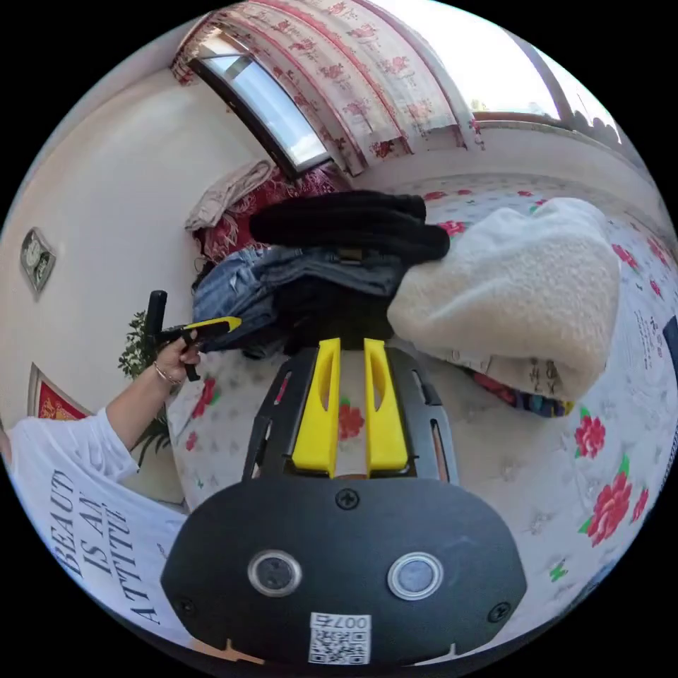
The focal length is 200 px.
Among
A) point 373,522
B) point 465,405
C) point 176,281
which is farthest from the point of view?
point 176,281

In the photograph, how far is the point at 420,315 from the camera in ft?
0.64

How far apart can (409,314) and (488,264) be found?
0.10 metres

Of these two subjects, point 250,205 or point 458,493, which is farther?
point 250,205

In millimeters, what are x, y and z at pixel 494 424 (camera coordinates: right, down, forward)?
(236, 117, 231)

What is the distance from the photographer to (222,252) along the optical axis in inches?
34.81

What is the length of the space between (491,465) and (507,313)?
0.23m

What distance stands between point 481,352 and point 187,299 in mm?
1571

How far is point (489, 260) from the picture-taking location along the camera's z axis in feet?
0.51

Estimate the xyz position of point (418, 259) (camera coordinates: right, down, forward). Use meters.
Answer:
(0.097, -0.105, 0.216)

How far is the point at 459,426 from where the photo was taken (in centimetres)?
26.0

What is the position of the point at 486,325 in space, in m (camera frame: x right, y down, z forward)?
(0.123, -0.018, 0.137)

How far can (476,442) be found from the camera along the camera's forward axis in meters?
0.23

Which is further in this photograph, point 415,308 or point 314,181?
point 314,181

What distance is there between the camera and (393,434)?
0.218 ft

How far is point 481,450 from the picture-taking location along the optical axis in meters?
0.22

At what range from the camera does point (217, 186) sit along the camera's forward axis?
0.74 meters

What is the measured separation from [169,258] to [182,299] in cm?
30.5

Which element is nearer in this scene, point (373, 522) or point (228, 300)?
point (373, 522)

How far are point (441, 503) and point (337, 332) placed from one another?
1.154 ft

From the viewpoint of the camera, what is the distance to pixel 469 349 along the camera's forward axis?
165mm

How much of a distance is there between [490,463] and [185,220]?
176.7 cm

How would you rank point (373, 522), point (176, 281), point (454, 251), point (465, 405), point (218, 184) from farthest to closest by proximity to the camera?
point (176, 281) > point (218, 184) > point (465, 405) > point (454, 251) > point (373, 522)
